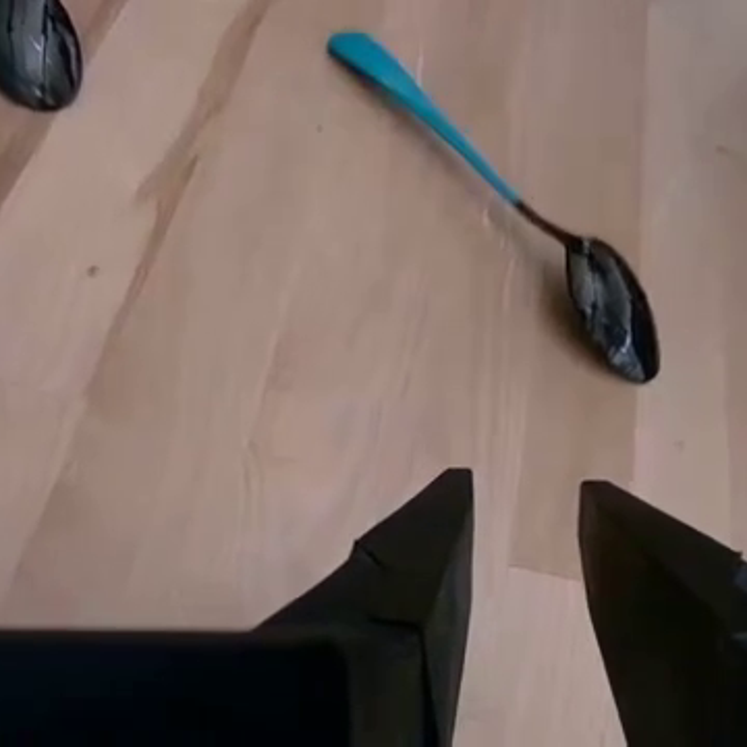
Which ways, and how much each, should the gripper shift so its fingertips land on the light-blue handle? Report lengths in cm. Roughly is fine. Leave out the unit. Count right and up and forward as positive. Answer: (-6, 9, 22)
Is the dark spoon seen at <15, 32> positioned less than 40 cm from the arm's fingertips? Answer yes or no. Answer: Yes.
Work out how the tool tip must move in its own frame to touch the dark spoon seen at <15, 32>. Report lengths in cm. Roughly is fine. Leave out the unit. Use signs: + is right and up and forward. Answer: (-16, 9, 15)
